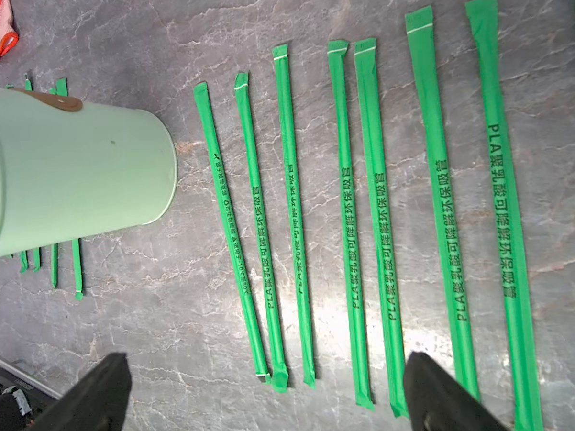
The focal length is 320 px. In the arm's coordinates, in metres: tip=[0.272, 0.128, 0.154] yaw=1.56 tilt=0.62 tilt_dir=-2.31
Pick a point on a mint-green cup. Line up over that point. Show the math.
Mint-green cup: pixel (23, 173)
Going straight down, the gripper lands at: (363, 259)
Offset right in the picture ≈ -0.169 m
Offset up in the picture ≈ 0.052 m
Picture right, in the arm's axes = (cos(yaw), sin(yaw)) = (cos(1.56), sin(1.56)) = (0.011, 1.000)
Picture up, in the arm's axes = (-sin(yaw), cos(yaw)) = (-1.000, 0.011)
Move = offset right * picture right + offset up * picture up = -0.169 * (0.011, 1.000) + 0.052 * (-1.000, 0.011) = (-0.054, -0.168) m
Target = tip + move = (0.272, 0.128) + (-0.054, -0.168) = (0.218, -0.040) m
Distance to move = sqrt((-0.054)^2 + (-0.168)^2) = 0.176 m
Lined up already (within 0.02 m)? 0.176 >= 0.02, so no
